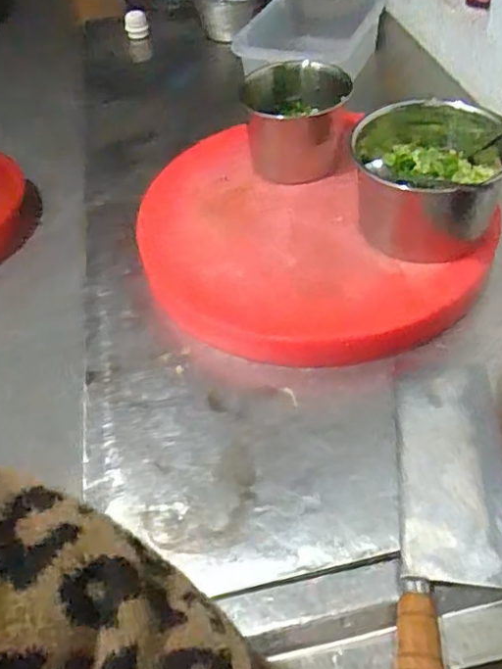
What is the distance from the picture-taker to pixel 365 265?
2.025ft

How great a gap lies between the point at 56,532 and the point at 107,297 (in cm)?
48.5

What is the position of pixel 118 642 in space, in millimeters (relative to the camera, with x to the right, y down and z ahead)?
(-46, 107, 219)

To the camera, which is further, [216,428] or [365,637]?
[216,428]

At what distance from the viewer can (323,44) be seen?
3.391 ft

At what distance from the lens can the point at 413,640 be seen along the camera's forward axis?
0.42 metres

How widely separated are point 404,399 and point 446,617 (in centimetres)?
18.1

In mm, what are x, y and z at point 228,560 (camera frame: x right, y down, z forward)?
(-17, 176, 483)

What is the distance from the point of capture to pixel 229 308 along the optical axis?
605mm

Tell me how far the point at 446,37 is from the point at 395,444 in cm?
69.6

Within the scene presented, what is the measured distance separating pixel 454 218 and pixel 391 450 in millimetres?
244

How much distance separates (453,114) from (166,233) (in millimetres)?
330

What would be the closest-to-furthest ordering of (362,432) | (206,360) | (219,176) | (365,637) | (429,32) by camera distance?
(365,637), (362,432), (206,360), (219,176), (429,32)

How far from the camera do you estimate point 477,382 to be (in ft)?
1.86

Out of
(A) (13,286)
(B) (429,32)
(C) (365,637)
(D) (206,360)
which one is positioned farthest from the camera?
(A) (13,286)

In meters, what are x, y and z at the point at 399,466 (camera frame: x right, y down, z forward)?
(0.125, 0.111, 0.515)

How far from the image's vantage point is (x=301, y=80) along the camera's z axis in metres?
0.70

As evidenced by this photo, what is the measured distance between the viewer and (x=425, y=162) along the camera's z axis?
0.60 metres

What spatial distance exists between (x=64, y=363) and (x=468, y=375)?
4.454ft

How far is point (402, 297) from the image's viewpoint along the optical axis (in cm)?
58.2

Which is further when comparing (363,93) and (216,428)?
(363,93)

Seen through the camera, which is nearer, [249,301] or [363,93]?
[249,301]

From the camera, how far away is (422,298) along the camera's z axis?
0.58 meters
